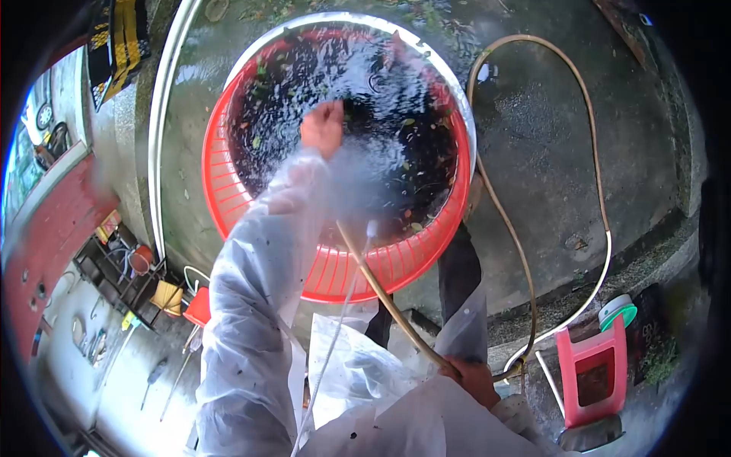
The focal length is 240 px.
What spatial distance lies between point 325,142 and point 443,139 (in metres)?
0.24

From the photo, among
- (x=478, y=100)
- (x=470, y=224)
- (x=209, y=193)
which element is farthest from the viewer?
(x=470, y=224)

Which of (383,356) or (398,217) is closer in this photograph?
(383,356)

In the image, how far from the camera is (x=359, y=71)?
36.5 centimetres

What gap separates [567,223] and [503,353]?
0.72m

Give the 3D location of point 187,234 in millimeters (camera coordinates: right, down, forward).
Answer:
(-1219, -12, 1330)

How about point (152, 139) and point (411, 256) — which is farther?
point (152, 139)

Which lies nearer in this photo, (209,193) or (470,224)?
(209,193)

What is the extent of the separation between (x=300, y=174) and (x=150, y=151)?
1.25 metres

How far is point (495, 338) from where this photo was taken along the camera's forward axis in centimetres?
92.2

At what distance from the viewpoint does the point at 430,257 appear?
1.692ft

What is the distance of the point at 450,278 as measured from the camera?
56.2cm

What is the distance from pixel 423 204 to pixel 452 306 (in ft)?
0.85

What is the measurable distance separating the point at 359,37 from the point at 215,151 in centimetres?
46.0

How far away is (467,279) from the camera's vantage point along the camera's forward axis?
539mm

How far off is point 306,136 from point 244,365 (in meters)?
0.33

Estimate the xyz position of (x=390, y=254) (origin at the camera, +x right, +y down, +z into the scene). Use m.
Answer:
(0.085, 0.052, 0.639)

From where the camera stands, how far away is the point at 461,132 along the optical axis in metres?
0.39

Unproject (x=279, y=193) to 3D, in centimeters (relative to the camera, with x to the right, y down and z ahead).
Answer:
(-11.0, -5.8, 30.8)

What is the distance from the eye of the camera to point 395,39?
1.003 ft

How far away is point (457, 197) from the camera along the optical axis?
1.537 feet

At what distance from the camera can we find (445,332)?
1.432ft

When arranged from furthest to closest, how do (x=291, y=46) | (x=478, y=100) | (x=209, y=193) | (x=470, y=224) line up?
(x=470, y=224) → (x=209, y=193) → (x=478, y=100) → (x=291, y=46)
